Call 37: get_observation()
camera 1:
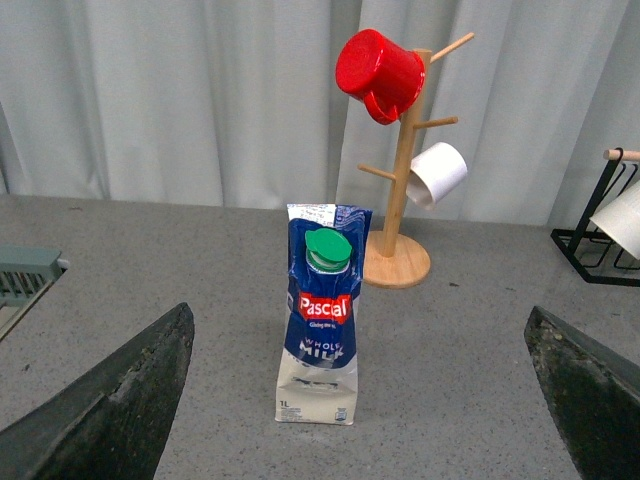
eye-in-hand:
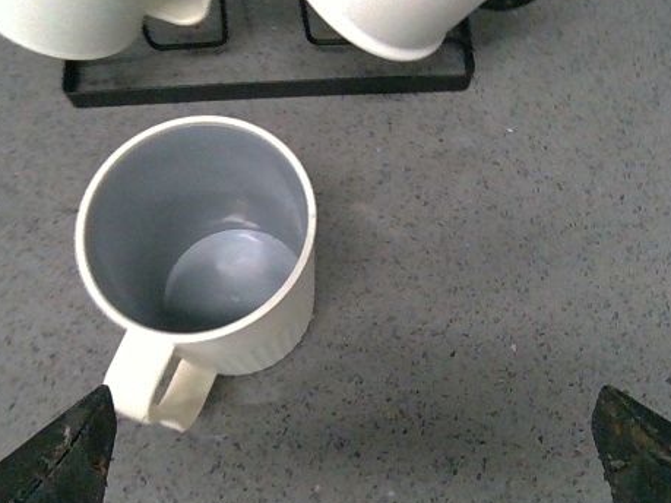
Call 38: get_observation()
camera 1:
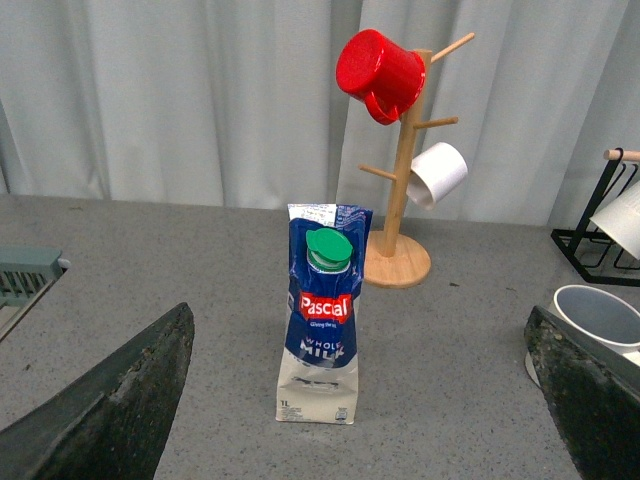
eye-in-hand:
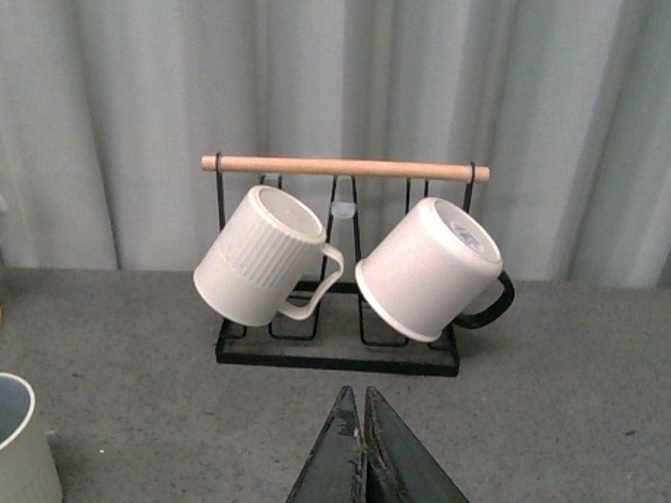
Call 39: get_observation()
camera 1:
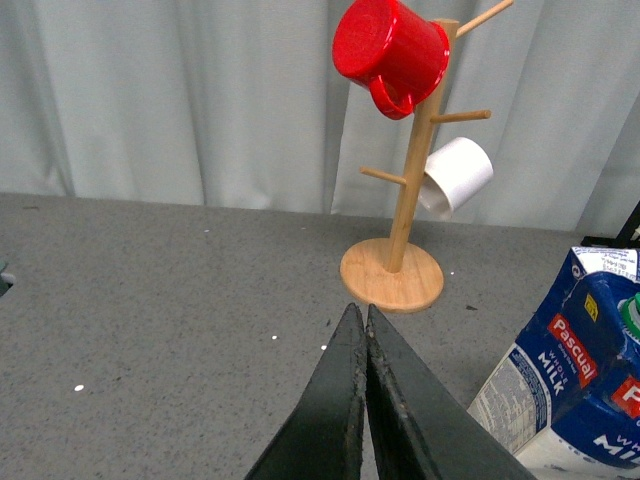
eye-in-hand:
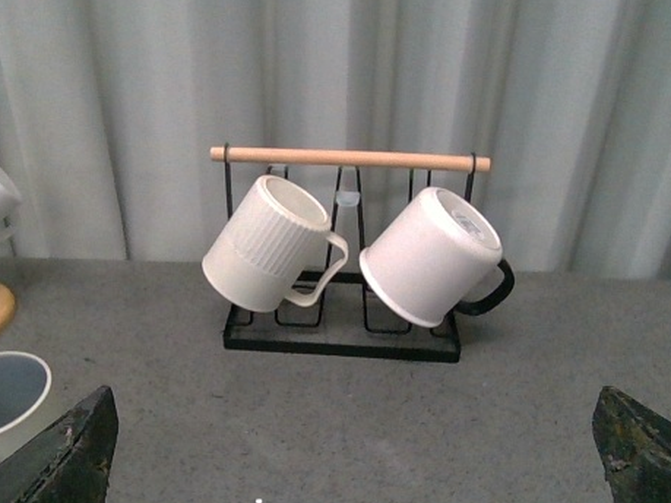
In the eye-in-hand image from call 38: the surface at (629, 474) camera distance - 17.6 inches.
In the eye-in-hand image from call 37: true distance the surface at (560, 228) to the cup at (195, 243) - 7.3 inches.
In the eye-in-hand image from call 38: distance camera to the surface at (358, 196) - 22.3 inches.
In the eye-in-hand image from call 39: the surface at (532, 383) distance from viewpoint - 20.9 inches.
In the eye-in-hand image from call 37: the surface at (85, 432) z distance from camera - 3.2 inches.
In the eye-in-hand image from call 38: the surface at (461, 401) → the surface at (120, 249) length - 16.8 inches.
